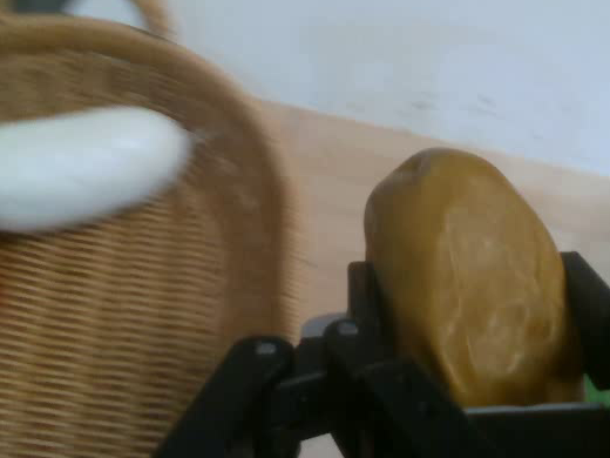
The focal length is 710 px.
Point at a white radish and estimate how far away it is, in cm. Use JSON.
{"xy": [68, 166], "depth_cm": 37.5}
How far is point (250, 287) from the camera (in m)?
0.39
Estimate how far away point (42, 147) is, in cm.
37.4
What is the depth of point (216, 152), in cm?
41.8
